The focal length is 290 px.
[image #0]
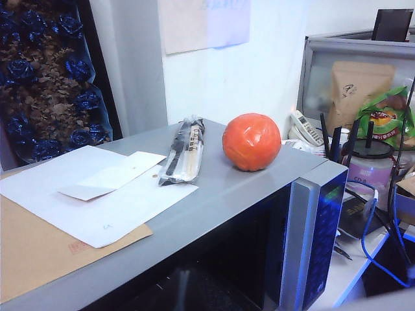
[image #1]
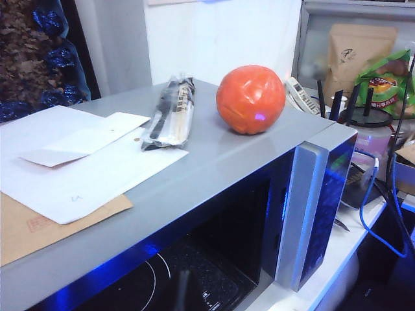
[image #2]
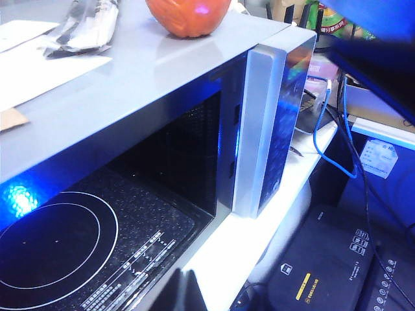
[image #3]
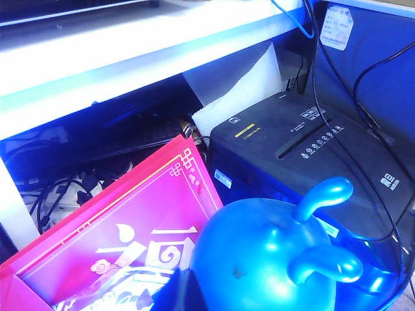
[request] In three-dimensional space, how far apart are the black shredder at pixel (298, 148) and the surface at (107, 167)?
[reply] ~0.452m
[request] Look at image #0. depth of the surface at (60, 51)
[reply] ~0.573m
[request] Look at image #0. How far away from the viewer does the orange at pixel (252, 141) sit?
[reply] ~0.352m
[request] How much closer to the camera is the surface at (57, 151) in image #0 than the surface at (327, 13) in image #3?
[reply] 0.128m
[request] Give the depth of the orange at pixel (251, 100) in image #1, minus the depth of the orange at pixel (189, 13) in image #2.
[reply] 0.057m
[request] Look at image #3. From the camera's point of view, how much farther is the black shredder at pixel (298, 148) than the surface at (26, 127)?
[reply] ~0.224m
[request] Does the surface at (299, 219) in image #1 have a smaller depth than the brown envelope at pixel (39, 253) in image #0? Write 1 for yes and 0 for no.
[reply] 0
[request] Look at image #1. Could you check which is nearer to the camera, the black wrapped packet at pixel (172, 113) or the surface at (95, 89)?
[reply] the black wrapped packet at pixel (172, 113)
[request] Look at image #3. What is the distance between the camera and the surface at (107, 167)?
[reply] ~0.722m
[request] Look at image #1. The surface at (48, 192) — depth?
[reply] ~0.237m
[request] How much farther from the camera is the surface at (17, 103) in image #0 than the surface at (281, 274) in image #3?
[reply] 0.221m
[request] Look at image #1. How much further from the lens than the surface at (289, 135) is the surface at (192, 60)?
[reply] ~0.340m
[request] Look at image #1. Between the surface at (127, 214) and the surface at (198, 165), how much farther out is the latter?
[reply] ~0.060m
